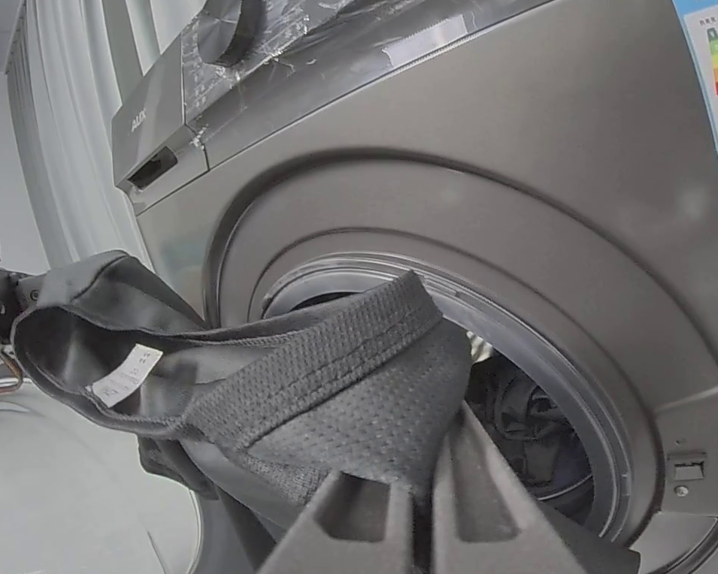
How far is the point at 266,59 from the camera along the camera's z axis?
211 mm

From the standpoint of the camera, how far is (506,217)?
0.597ft

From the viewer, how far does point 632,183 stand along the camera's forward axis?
0.136 metres

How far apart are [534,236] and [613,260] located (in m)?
0.040

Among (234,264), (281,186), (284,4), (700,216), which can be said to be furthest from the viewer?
(234,264)

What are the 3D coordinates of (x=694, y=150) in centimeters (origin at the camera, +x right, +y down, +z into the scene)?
(13.4, -4.7, 11.4)

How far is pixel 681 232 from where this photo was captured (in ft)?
0.432

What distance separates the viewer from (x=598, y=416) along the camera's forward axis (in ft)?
0.653

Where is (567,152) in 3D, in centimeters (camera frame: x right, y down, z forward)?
(9.0, -5.5, 14.7)

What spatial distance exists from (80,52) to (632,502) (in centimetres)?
217.1

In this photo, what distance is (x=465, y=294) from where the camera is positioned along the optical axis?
21.5 centimetres

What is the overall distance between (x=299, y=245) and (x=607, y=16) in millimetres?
243

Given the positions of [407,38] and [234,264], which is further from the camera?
[234,264]

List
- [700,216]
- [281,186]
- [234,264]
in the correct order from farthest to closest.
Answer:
[234,264], [281,186], [700,216]

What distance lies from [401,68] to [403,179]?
61mm

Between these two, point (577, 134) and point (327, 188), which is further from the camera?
point (327, 188)

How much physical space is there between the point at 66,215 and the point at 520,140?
108.05 inches

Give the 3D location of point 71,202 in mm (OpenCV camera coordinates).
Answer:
(-1680, -392, 1984)

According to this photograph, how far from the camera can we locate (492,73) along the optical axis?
0.487ft

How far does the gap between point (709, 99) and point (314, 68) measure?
20.1cm

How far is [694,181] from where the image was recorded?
119mm

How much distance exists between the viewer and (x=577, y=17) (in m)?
0.116
